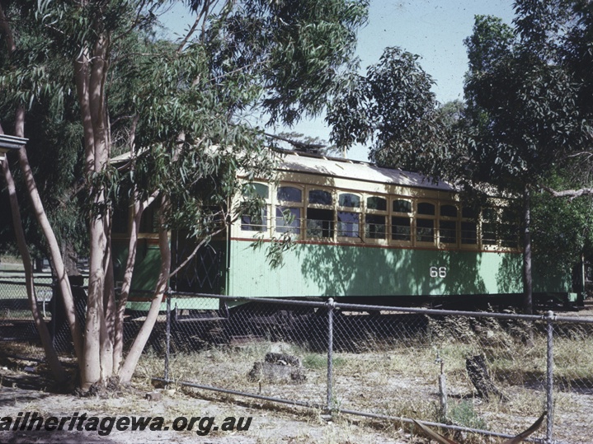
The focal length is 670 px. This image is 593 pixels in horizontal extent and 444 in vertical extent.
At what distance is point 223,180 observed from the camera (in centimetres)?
839

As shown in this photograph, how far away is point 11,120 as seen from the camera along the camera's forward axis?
14.5 m

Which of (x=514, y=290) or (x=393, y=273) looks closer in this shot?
(x=393, y=273)

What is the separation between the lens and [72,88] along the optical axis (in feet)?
35.6

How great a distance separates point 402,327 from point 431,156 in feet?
12.8

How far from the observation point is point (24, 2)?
9.17 m

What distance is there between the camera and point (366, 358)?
1132 cm

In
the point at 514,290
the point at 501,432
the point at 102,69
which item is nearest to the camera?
the point at 501,432

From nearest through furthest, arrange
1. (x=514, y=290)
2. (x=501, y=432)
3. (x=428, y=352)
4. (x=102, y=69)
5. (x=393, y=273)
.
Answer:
(x=501, y=432)
(x=102, y=69)
(x=428, y=352)
(x=393, y=273)
(x=514, y=290)

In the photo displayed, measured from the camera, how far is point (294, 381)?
30.5ft

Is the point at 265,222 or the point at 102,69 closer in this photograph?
the point at 102,69

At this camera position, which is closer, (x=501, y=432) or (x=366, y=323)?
(x=501, y=432)

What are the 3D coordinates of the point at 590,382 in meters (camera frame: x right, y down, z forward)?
(4.12, 2.25, 9.27)

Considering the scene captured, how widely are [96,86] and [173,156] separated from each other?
1560 mm

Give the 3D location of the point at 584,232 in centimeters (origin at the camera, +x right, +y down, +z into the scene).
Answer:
(687, 26, 1579)

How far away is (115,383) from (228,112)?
3884mm

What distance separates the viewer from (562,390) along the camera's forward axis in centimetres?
907

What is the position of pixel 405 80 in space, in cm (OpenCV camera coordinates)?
(237, -309, 1449)

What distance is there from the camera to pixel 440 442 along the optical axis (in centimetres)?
561

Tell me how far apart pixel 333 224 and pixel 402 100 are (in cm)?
356

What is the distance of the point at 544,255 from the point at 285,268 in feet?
25.4

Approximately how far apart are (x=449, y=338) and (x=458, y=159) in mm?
4526

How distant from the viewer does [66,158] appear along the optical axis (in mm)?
14324
